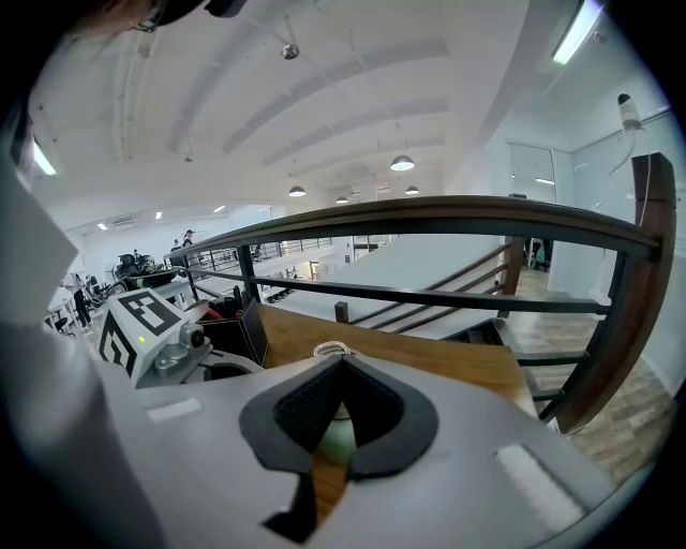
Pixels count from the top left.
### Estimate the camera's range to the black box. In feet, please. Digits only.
0.7

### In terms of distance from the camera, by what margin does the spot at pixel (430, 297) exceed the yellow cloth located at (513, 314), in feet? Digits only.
Not in the image.

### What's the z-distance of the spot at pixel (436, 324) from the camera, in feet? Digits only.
6.4

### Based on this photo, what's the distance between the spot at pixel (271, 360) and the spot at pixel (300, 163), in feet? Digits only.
19.6

